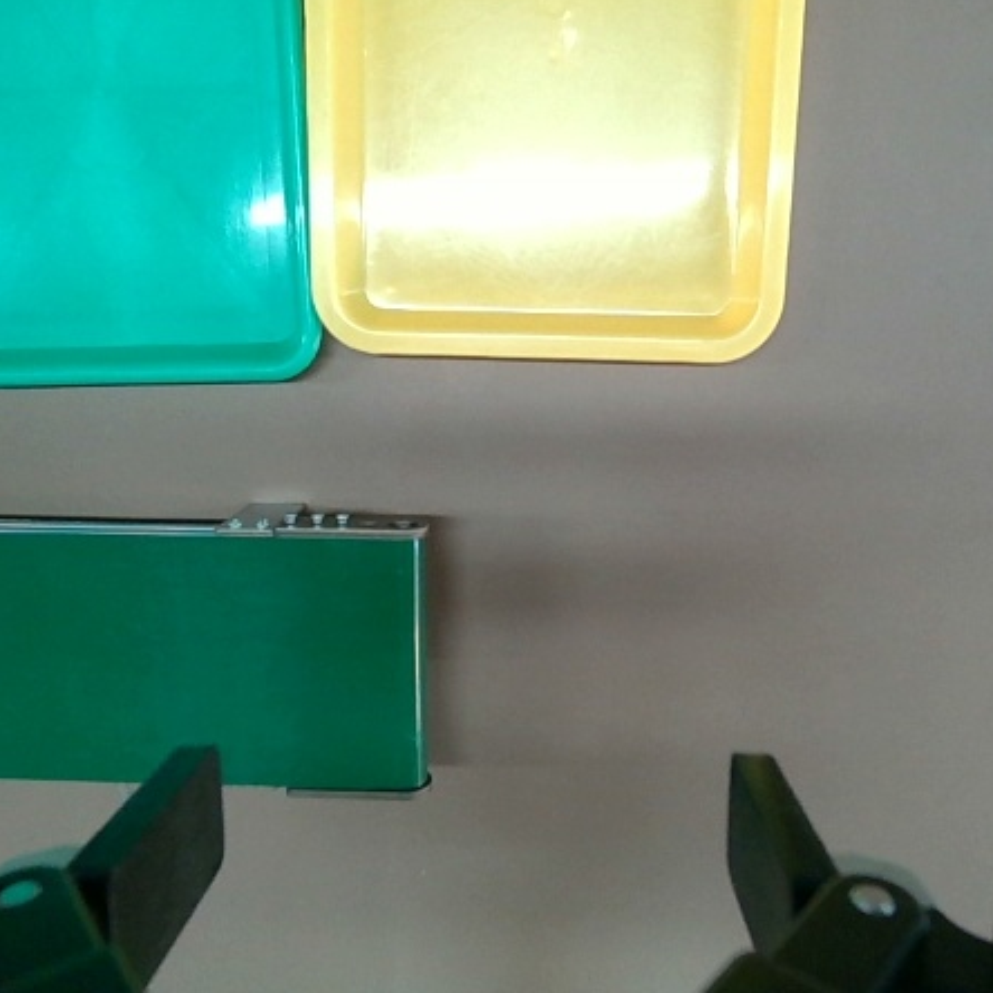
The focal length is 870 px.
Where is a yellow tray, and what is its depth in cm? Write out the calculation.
Position in the image: (551, 99)
Endpoints: (311, 140), (792, 140)
Apparent size = 792 - 311 = 481 px
Physical size ~ 26.2 cm
Distance from the camera = focal length * physical size / apparent size = 870 * 26.2 / 481 = 47.4 cm
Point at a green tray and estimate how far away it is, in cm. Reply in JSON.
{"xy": [79, 88], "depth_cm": 49.5}
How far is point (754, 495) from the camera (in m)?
0.531
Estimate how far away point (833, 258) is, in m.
0.504
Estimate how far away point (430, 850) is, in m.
0.581
